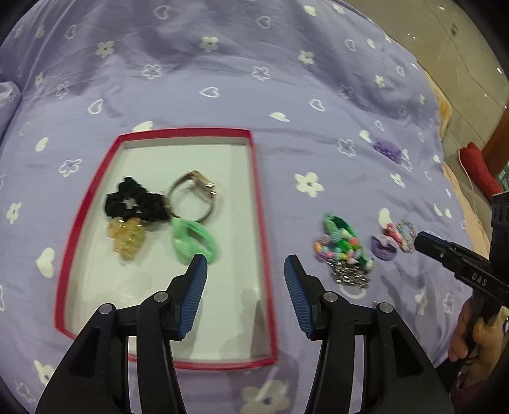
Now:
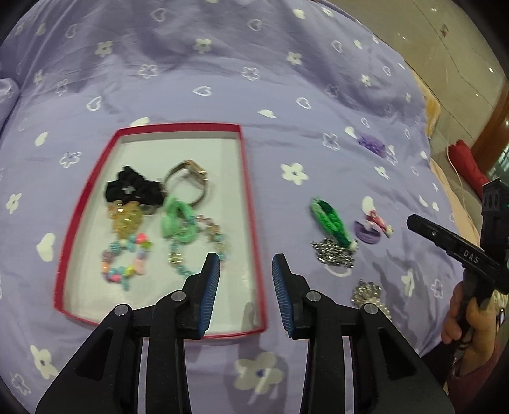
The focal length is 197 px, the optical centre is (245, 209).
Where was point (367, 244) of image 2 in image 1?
[383, 261]
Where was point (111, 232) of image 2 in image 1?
[113, 250]
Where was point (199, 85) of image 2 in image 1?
[207, 86]
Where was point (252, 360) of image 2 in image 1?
[259, 389]
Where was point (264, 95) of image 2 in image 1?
[275, 96]
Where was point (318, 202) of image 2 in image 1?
[332, 219]
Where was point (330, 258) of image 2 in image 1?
[345, 278]
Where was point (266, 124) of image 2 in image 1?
[278, 129]
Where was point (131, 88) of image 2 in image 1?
[134, 90]
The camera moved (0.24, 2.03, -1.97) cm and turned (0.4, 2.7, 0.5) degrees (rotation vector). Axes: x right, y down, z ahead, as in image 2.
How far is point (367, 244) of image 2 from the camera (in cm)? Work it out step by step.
Match in image 1: (383, 261)
Lens distortion: too large to triangulate
Depth by eye ~ 24.5 cm
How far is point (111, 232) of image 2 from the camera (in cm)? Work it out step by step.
Match in image 1: (113, 250)
Lens distortion: too large to triangulate
Depth by eye ~ 19.1 cm
